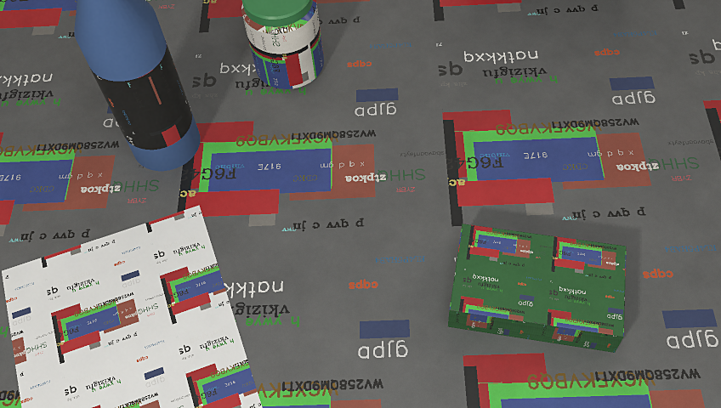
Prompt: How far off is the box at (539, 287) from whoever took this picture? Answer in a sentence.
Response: The box at (539, 287) sits about 75.4 cm away.

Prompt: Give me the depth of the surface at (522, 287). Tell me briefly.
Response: Roughly 75.5 cm.

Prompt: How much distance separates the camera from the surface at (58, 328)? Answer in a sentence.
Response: The camera is 80.2 cm from the surface at (58, 328).

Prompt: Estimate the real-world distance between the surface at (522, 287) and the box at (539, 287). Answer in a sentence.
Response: I'd say 1.5 cm.

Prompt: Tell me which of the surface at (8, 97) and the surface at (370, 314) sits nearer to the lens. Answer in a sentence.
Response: The surface at (370, 314) is in front.

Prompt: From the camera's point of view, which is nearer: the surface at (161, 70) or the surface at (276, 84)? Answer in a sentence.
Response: The surface at (161, 70) is closer to the camera.

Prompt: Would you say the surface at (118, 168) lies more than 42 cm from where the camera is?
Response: yes

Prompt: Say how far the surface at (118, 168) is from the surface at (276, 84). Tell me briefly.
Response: 19.9 cm

